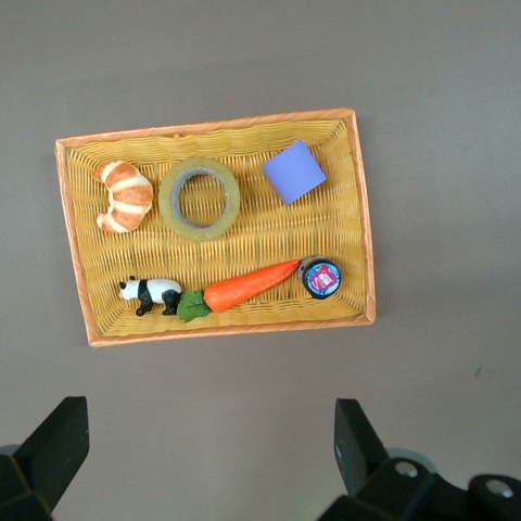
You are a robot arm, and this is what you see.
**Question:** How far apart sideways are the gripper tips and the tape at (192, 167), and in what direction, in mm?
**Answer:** left 50

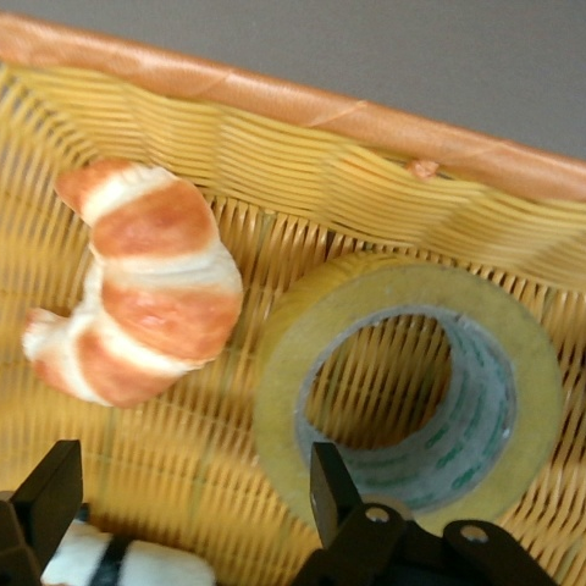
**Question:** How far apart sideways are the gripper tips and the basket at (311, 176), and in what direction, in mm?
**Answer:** right 43

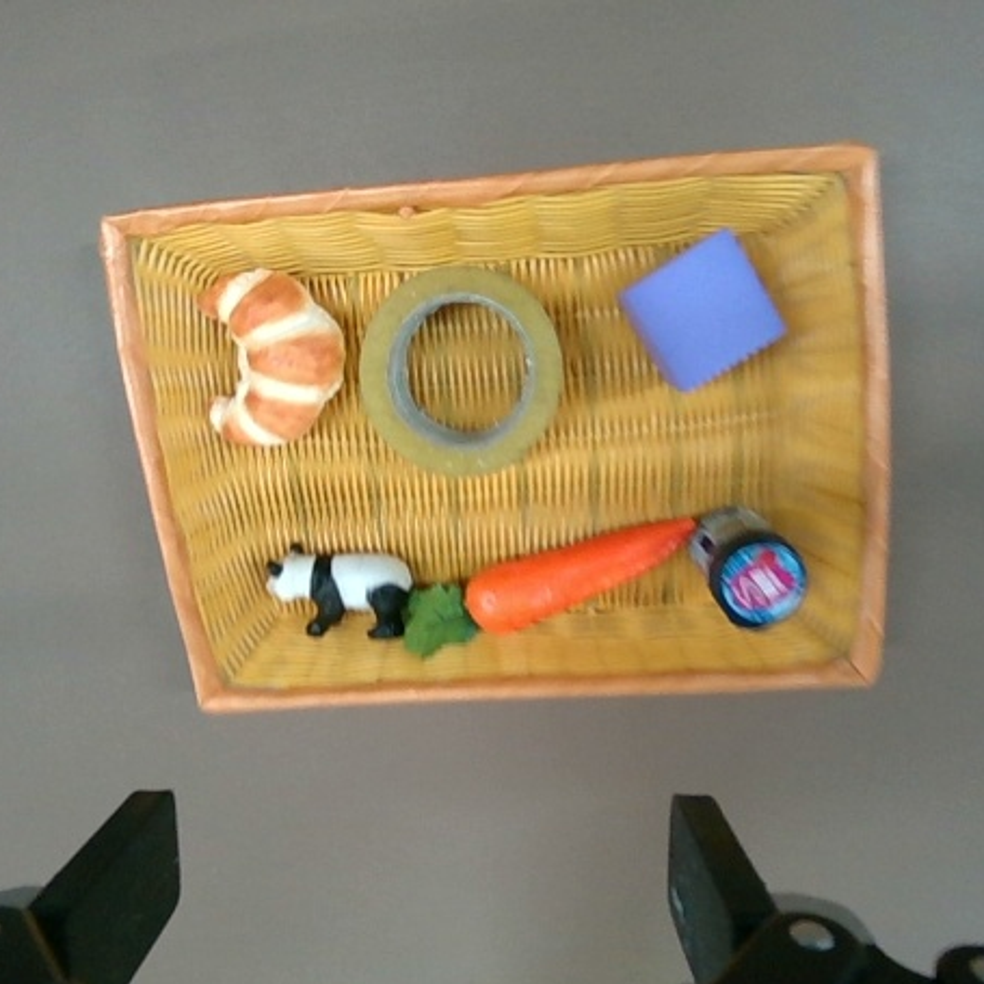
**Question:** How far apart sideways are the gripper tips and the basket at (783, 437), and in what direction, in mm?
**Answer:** right 190

